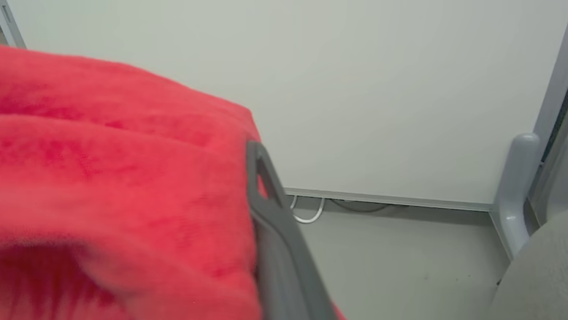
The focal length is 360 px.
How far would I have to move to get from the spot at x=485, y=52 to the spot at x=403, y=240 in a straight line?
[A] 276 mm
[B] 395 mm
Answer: [B]
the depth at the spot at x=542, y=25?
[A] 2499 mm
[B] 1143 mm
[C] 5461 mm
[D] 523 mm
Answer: [D]
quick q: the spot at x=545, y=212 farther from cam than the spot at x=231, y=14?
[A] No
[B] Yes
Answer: [B]
